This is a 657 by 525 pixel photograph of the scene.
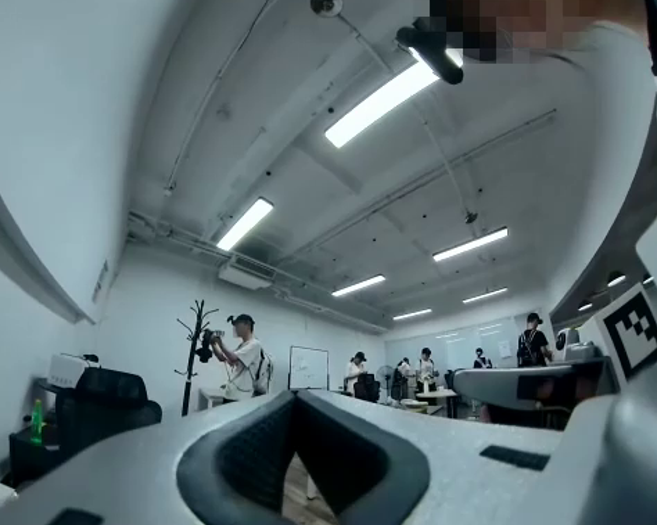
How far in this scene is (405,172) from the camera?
282.6cm

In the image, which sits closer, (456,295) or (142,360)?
(142,360)

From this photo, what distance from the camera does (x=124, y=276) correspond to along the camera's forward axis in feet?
8.386

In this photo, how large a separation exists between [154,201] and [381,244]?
427.0 centimetres

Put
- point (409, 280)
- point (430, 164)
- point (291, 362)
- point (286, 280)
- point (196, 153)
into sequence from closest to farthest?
point (196, 153) → point (430, 164) → point (291, 362) → point (286, 280) → point (409, 280)

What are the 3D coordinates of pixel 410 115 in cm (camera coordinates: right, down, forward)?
(95.4, -163.3, 211.9)

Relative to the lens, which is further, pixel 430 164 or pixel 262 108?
pixel 430 164

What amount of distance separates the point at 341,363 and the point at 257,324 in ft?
10.008

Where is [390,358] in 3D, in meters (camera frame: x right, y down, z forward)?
(2.339, 3.414, 7.188)

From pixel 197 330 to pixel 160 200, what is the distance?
80.91 inches

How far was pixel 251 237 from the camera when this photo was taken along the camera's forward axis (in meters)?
3.776

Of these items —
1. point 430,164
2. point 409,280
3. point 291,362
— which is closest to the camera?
point 430,164

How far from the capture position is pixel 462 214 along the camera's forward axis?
3809 mm

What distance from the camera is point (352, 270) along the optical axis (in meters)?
5.550

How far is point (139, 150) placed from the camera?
65.66 inches

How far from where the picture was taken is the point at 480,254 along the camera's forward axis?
5.082 meters

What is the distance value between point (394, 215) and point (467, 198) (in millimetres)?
1346

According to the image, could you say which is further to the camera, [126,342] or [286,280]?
[286,280]

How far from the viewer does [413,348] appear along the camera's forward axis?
693.6 centimetres

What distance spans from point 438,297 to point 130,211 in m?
8.789

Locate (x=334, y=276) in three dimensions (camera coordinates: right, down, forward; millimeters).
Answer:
(175, 370, 5709)

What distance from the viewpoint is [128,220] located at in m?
2.399

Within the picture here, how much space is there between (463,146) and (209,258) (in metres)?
4.631
